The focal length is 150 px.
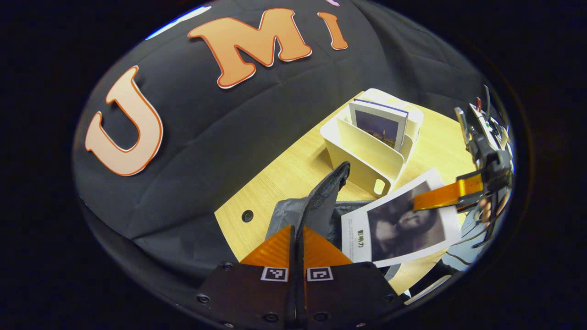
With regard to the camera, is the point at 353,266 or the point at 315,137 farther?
the point at 315,137

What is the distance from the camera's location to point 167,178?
36.4 centimetres

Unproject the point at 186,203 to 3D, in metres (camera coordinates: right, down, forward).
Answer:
(-0.438, 0.166, 0.476)

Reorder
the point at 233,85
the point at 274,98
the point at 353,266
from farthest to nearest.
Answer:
the point at 274,98 > the point at 233,85 > the point at 353,266

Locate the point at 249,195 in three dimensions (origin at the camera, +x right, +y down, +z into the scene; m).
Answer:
(-0.184, 0.128, 0.594)

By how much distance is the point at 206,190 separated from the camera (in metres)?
0.52

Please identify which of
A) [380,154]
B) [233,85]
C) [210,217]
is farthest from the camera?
[210,217]

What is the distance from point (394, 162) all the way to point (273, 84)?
459 mm

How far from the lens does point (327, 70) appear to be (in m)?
0.49

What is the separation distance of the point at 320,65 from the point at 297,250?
0.66 m

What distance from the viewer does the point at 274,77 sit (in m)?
0.39

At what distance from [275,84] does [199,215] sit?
69.5 centimetres

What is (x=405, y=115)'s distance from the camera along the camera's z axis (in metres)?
0.24

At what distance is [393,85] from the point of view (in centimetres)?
79.7

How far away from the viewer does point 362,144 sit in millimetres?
405

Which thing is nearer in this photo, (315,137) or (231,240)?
(231,240)

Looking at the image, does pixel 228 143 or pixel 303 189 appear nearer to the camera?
pixel 228 143

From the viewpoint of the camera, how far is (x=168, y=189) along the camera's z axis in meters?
0.38

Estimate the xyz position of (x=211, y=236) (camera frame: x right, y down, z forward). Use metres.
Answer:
(-0.429, 0.407, 0.610)

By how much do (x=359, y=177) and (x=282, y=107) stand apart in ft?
1.25

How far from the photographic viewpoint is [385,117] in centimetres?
28.5

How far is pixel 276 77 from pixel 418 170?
0.60 m

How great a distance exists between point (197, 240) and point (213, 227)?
0.14 meters
